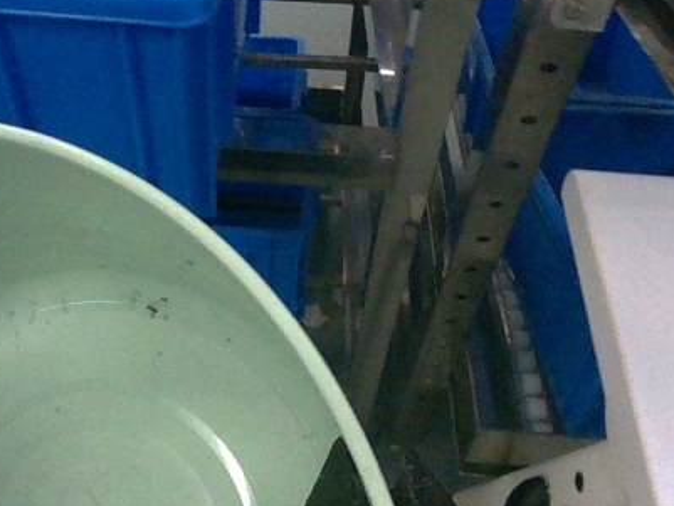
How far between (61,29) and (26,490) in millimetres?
299

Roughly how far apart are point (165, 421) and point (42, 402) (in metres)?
0.023

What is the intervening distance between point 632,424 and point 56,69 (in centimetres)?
36.4

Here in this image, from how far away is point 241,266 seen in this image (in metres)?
0.075

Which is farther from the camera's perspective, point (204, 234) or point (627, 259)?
point (627, 259)

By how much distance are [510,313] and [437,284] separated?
17.6cm

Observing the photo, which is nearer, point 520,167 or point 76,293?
point 76,293

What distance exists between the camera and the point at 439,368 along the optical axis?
3.076 feet

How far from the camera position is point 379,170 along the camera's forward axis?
1.966 ft

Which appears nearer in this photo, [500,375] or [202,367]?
[202,367]

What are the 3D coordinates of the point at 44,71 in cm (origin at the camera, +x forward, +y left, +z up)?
(36.6, 15.9, 9.9)

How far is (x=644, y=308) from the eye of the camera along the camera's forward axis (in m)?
0.401

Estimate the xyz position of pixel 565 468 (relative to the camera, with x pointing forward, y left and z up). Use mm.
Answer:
(586, -202, -191)

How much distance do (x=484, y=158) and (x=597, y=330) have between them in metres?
0.264

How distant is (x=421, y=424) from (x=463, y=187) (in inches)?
20.69

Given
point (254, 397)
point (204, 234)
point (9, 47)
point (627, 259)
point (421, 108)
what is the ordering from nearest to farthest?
1. point (204, 234)
2. point (254, 397)
3. point (9, 47)
4. point (627, 259)
5. point (421, 108)

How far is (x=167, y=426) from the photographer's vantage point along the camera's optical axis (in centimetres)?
10.7

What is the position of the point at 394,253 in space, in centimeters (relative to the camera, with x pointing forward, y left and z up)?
(69.6, -5.8, -0.1)

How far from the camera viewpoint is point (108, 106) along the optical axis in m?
0.385

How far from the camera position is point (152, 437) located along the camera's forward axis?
0.108 meters

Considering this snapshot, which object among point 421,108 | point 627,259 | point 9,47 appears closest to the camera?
point 9,47

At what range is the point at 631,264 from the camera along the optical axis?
1.393ft

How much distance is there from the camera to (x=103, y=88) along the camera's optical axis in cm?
37.5
